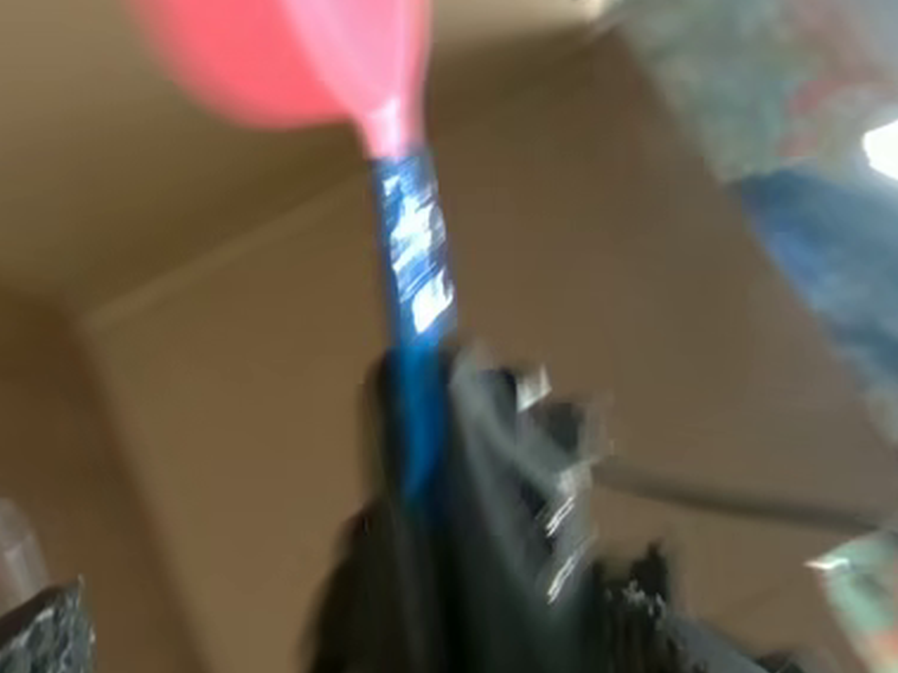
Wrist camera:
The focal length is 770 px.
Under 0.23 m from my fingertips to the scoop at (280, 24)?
yes
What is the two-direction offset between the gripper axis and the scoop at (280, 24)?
0.014 m to the left, 0.066 m up
